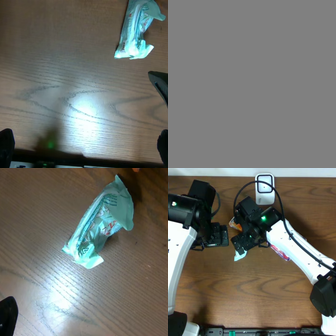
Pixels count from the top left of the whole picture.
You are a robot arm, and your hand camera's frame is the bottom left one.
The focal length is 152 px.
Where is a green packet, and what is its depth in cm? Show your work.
Position in the image: (100, 229)
Edges: (74, 259), (129, 195)
Span in the image = sqrt((129 - 74)**2 + (259 - 195)**2) = 84 px
True span ~ 9.9 cm
Distance = focal length * true span / span in the image = 152 * 9.9 / 84 = 17.9 cm
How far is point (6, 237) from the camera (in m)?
0.246
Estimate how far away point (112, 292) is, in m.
0.233
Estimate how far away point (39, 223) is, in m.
0.231
